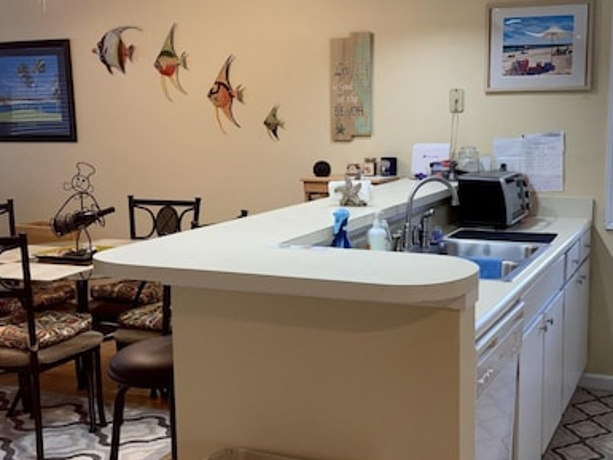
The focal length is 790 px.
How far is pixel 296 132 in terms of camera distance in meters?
4.61

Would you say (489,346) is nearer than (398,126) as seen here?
Yes

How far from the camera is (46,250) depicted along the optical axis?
13.8 feet

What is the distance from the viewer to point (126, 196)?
5166 mm

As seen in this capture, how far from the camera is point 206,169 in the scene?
4910 mm

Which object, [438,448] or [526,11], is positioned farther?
[526,11]

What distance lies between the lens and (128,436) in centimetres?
363

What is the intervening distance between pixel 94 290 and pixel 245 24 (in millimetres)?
1733

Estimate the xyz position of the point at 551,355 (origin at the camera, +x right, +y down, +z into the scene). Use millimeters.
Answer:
(962, 494, 3040)

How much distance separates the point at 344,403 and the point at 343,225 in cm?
82

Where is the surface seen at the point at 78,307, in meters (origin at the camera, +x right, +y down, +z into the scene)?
(-1.16, 0.40, 4.15)

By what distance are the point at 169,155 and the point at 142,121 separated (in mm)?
275

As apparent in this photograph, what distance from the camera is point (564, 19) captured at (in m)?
3.90

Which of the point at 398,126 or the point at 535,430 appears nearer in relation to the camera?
the point at 535,430

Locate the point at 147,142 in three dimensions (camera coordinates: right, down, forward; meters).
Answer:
(-0.99, -0.54, 5.06)

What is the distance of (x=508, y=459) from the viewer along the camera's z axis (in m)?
2.45

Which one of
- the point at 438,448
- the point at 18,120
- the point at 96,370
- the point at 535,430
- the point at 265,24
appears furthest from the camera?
the point at 18,120

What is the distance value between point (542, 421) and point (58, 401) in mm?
2444

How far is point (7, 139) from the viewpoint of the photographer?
552 centimetres

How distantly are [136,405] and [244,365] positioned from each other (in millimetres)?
2189

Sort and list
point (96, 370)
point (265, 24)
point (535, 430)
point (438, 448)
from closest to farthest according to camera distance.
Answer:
point (438, 448), point (535, 430), point (96, 370), point (265, 24)

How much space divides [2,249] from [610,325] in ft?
9.73

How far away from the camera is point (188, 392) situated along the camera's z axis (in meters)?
2.11
